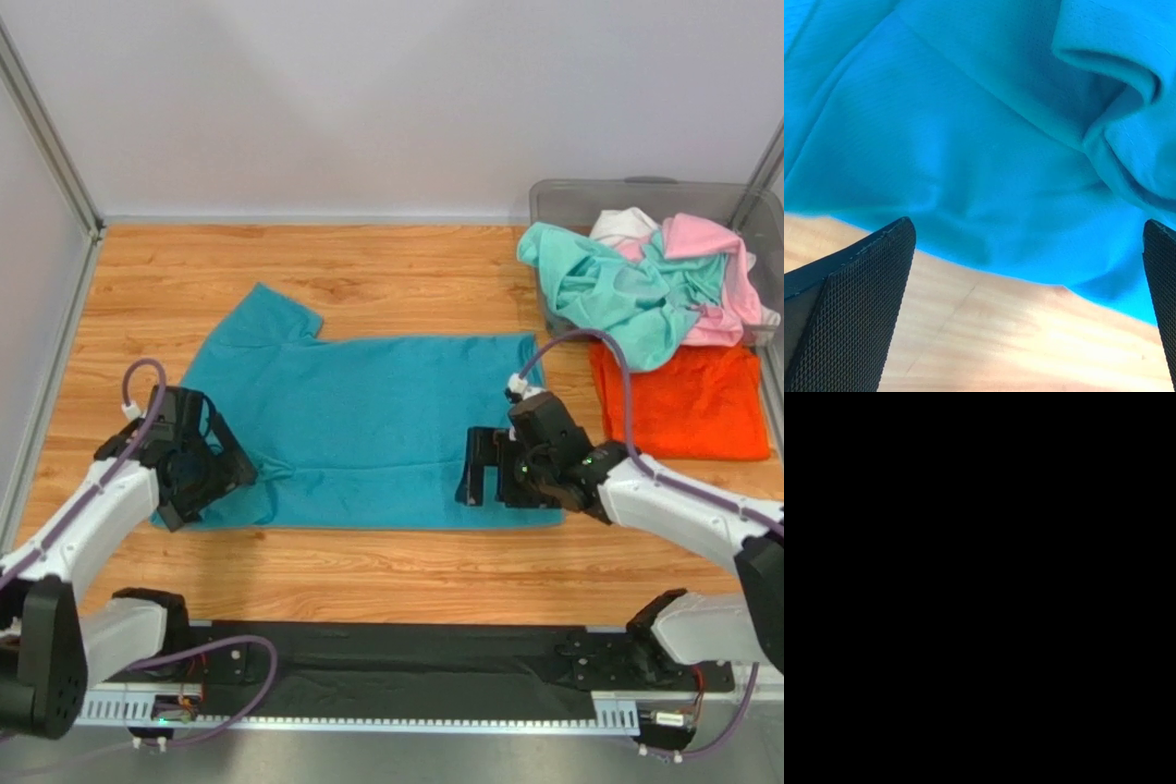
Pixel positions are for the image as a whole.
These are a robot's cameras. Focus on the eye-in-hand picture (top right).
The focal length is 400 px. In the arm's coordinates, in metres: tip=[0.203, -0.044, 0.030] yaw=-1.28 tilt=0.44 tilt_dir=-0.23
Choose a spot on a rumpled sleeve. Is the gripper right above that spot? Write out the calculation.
Rumpled sleeve: at (1148, 90)
Going straight down, the gripper lands at: (1013, 188)
Error right in the image ≈ 0.045 m
Error up in the image ≈ 0.048 m
Image right, in the arm's axes = (cos(yaw), sin(yaw)) = (cos(-1.28), sin(-1.28)) = (0.287, -0.958)
Image up, in the arm's axes = (-sin(yaw), cos(yaw)) = (0.958, 0.287)
Move = error right × image right + error up × image up = 0.045 × (0.287, -0.958) + 0.048 × (0.958, 0.287) = (0.059, -0.029) m
New position = tip + move = (0.203, -0.044) + (0.059, -0.029) = (0.262, -0.073) m
Length of the move = √(0.059² + (-0.029)²) = 0.066 m
Lined up (within 0.02 m)? 0.066 ≥ 0.02, so no
